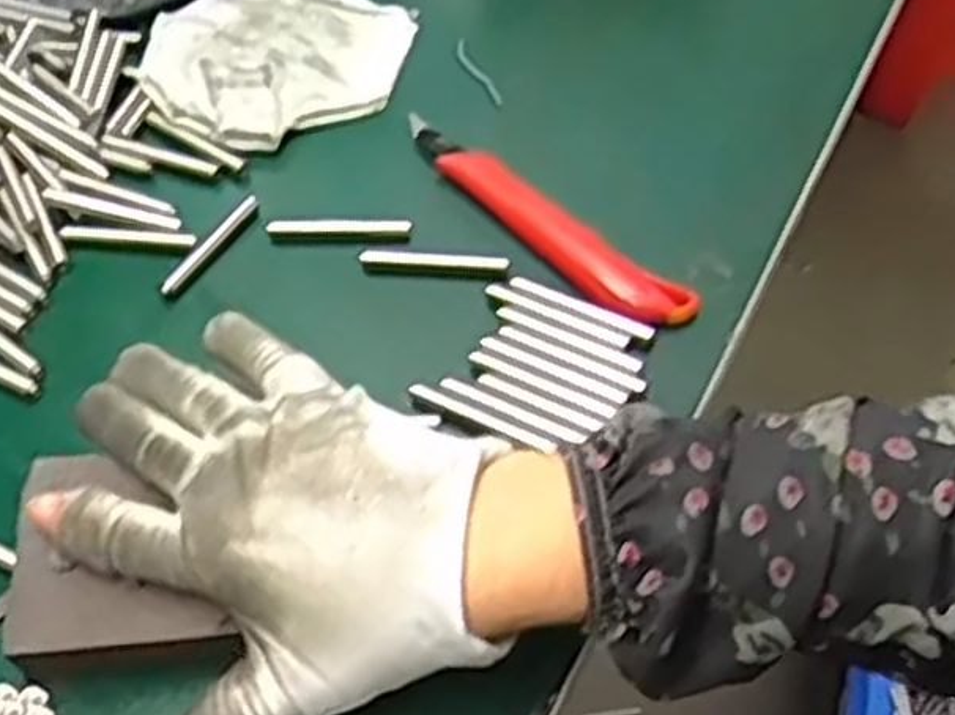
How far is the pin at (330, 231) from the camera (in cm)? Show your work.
Edges: (265, 229), (412, 229)
True size across the line of sight ≈ 6.0 cm
Size in pixels = 412 − 265 = 147 px
Focal length ≈ 1180 px
Depth = focal length × true size / size in pixels = 1180 × 6.0 / 147 = 48.2 cm
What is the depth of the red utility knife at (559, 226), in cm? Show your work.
Edges: (410, 131), (690, 323)
True size across the line of sight ≈ 13.5 cm
Size in pixels = √((690 − 410)² + (323 − 131)²) = 340 px
Depth = focal length × true size / size in pixels = 1180 × 13.5 / 340 = 46.9 cm
